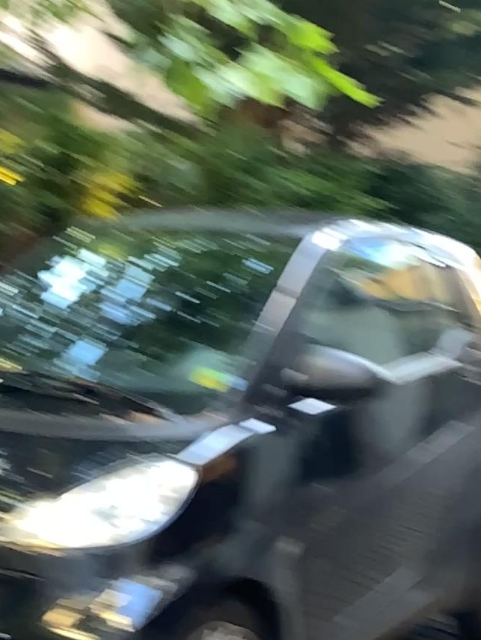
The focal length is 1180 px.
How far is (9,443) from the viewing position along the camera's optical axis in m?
2.87

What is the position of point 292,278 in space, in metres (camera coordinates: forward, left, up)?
(3.58, -0.16, 0.13)

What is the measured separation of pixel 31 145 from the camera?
4.96 meters

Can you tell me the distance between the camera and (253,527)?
3.19 m

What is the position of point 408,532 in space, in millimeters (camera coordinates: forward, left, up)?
(3937, -560, -708)

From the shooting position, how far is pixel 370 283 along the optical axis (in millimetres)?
4207

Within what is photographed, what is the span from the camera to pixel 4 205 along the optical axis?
4857mm

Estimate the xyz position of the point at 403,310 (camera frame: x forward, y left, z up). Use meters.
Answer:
(4.18, -0.57, 0.03)

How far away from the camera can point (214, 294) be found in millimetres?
4605

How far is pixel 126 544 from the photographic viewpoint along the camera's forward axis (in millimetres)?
2690

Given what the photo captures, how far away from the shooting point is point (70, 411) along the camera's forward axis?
2968 millimetres

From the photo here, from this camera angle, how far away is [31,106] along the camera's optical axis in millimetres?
4910
